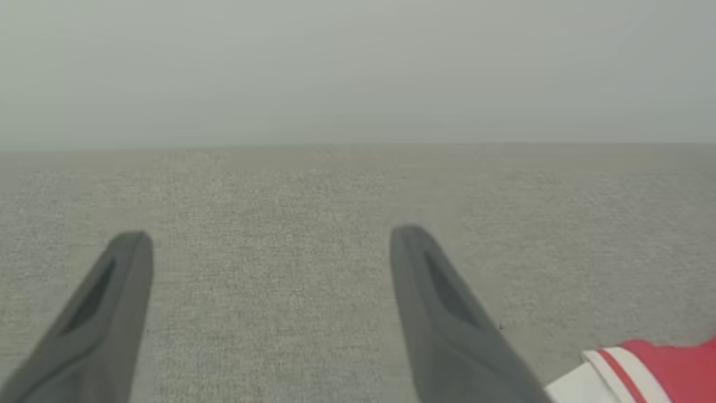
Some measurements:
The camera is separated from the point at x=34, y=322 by 0.23 m.
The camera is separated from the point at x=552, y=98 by 0.61 m.
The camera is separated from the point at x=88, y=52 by 0.48 m.
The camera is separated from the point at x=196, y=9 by 0.49 m.
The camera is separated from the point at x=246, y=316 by 0.25 m.
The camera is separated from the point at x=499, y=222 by 0.34 m.
